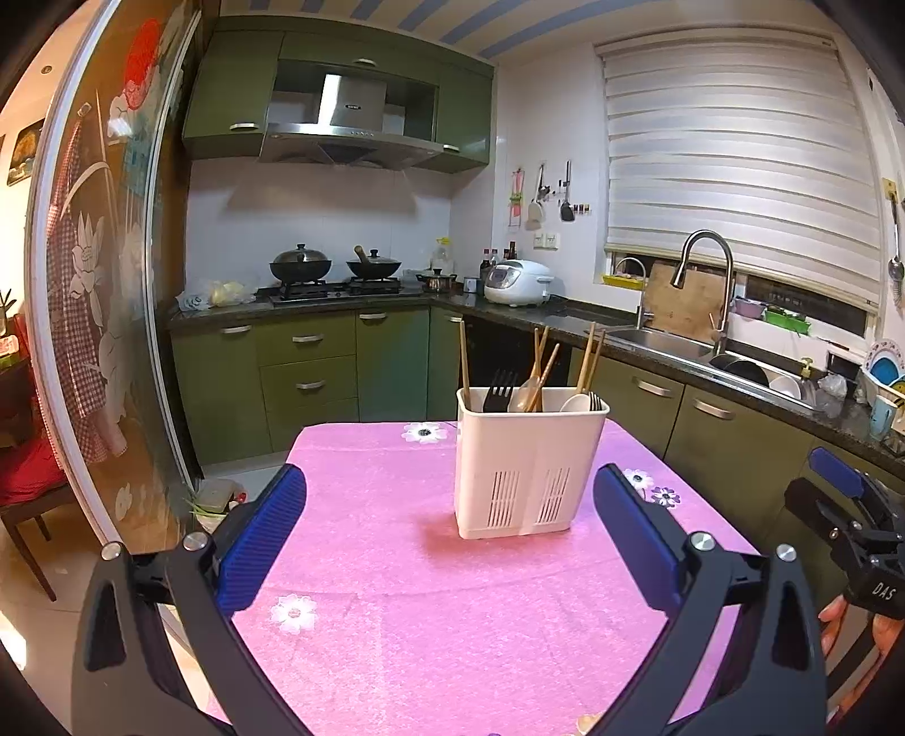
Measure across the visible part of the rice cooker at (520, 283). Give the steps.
Real size ≈ 29.7 cm
Edges: (487, 275), (549, 290)
Size in the image = sqrt((549 - 487)^2 + (290 - 275)^2) = 64 px
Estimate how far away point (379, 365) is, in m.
1.711
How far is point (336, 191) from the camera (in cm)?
180.7
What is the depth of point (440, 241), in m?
2.244
